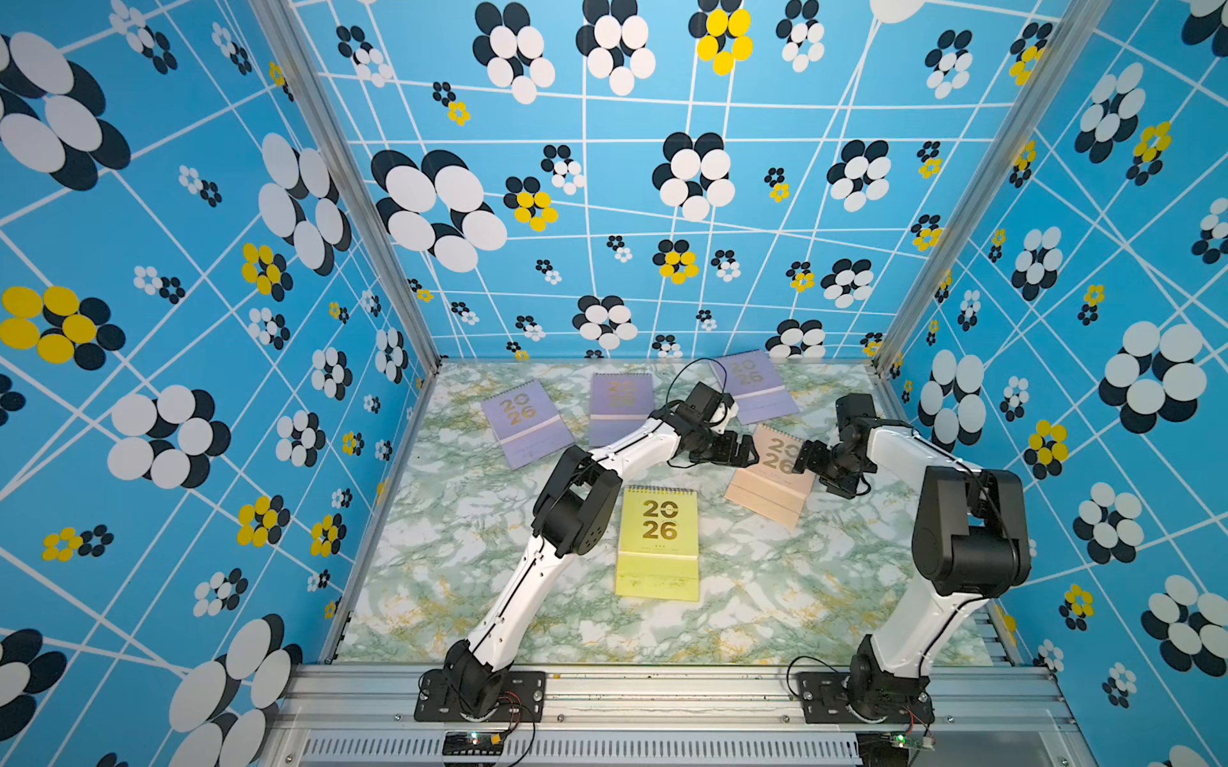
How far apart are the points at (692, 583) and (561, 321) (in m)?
0.684
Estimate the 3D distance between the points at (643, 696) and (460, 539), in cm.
44.3
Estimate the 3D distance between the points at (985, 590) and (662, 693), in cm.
49.8
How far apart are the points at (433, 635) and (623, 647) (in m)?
0.332
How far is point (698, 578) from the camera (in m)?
0.865
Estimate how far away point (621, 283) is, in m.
1.093
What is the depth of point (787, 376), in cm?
120.3
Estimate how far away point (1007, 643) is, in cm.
84.4
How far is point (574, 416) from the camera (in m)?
1.117
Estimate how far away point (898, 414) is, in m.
1.174
